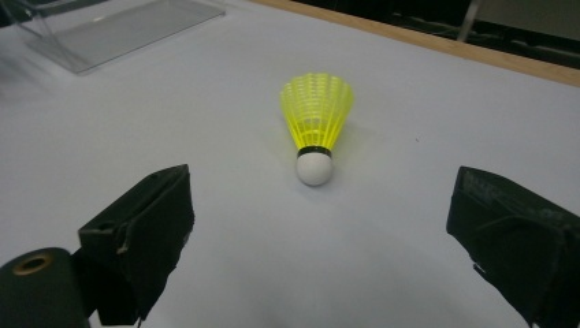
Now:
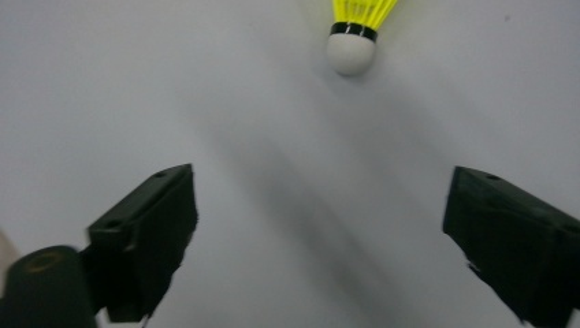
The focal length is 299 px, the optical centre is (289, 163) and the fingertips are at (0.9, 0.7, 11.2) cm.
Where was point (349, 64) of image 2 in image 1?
[315, 173]
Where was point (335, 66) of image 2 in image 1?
[305, 178]
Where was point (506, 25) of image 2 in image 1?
[419, 145]
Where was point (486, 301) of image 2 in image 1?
out of view
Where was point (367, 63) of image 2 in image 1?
[328, 173]
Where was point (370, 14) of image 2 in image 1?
[322, 139]
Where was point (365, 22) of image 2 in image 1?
[321, 144]
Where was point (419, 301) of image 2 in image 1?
out of view
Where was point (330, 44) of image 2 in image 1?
[298, 163]
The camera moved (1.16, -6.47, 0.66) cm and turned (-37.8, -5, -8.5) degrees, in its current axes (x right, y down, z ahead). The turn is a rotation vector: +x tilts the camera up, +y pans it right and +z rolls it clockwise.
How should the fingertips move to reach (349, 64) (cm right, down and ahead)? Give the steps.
Match in image 1: (315, 173)
Lens distortion: small
Corrected for the turn = (315, 173) rotated by (37.8, 5, 8.5) degrees = (367, -46)
Parallax in y = -46 − 64 = -110 px
Pixels from centre = -46 − 163 = -209 px
Depth = (focal length × move down − pixels from centre × move ahead) / parallax = (299 × (-6.47) − (-209) × 0.66) / (-110) = (-1934.53 − (-137.94)) / (-110) = -1796.59 / (-110) = 16.3 cm
Right of the camera = (x − centre x) × depth / focal length = (349 − 289) × 16.3 / 299 = 3.3 cm
Down from the camera = (y − centre y) × depth / focal length = (64 − 163) × 16.3 / 299 = -5.4 cm
Offset = (right, down, depth) − fingertips = (3.3, -5.4, 16.3) − (0.9, 0.7, 11.2) = (2.4, -6.1, 5.1) cm
Would closing now pinch that exact spot? no
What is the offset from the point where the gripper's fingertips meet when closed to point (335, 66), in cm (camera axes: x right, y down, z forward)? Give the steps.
Match in image 1: (305, 178)
Lens distortion: small
Corrected for the turn = (305, 178) rotated by (37.8, 5, 8.5) degrees = (353, -41)
Parallax in y = -41 − 66 = -107 px
Pixels from centre = -41 − 163 = -204 px
Depth = (focal length × move down − pixels from centre × move ahead) / parallax = (299 × (-6.47) − (-204) × 0.66) / (-107) = (-1934.53 − (-134.64)) / (-107) = -1799.89 / (-107) = 16.8 cm
Right of the camera = (x − centre x) × depth / focal length = (335 − 289) × 16.8 / 299 = 2.6 cm
Down from the camera = (y − centre y) × depth / focal length = (66 − 163) × 16.8 / 299 = -5.5 cm
Offset = (right, down, depth) − fingertips = (2.6, -5.5, 16.8) − (0.9, 0.7, 11.2) = (1.7, -6.2, 5.6) cm
Would closing now pinch that exact spot? no
